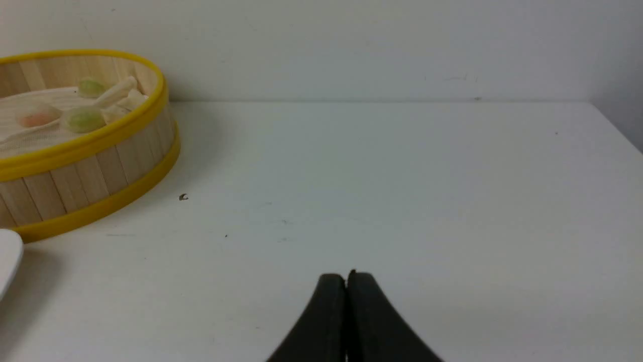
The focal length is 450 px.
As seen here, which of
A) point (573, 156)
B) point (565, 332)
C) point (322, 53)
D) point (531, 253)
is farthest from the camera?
point (322, 53)

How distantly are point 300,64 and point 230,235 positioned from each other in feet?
0.874

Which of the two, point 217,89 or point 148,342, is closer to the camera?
point 148,342

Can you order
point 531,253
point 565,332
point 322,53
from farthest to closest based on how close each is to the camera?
point 322,53 > point 531,253 > point 565,332

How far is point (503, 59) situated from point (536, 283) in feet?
1.001

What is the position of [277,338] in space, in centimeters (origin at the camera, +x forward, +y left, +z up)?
(28.9, 3.4, -9.5)

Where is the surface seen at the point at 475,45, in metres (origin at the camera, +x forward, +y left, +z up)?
(0.523, -0.165, 0.164)

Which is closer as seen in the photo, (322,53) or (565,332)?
(565,332)

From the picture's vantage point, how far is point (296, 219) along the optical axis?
1.264 ft

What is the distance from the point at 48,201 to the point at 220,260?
0.146m

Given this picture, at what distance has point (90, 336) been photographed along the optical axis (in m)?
0.294

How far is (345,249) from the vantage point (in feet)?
1.166

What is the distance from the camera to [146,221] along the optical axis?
390 mm

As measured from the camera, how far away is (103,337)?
0.294m

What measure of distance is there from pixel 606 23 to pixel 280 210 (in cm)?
41.0

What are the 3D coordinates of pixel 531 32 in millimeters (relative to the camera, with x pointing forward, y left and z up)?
(509, -222, 174)

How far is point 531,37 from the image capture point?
0.512 meters

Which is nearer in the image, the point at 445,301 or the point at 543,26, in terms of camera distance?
the point at 445,301

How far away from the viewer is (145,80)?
0.521 metres

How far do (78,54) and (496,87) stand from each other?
49.7 centimetres

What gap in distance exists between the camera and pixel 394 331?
0.086 meters

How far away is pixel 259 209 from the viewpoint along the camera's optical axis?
1.308 ft

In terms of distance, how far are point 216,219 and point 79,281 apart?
0.111 meters
